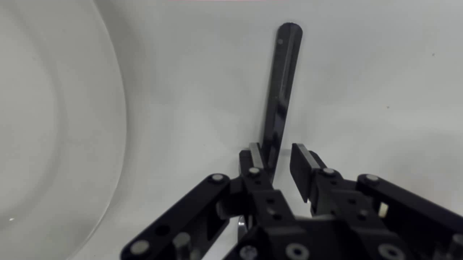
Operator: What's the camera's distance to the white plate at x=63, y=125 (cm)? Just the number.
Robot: 15.0
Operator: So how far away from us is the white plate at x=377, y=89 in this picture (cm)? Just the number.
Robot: 17.1
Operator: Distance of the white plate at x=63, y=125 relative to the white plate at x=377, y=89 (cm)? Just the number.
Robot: 20.6
